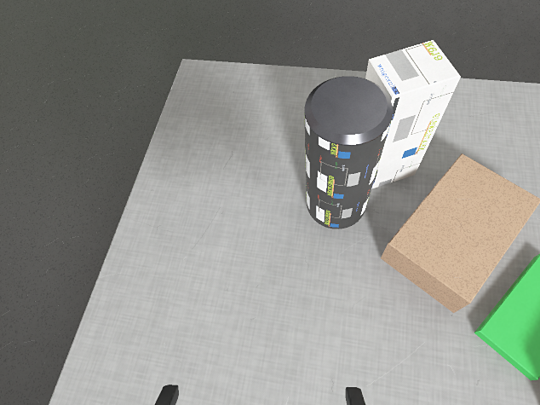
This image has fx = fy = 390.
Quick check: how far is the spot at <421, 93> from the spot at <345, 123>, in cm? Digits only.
6.3
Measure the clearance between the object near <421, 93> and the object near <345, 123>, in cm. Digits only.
0.5
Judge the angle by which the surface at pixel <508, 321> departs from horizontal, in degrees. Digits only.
0
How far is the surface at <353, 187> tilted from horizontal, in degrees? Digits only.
90
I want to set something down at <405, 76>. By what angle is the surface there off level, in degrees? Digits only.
0
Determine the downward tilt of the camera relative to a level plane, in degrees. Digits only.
63
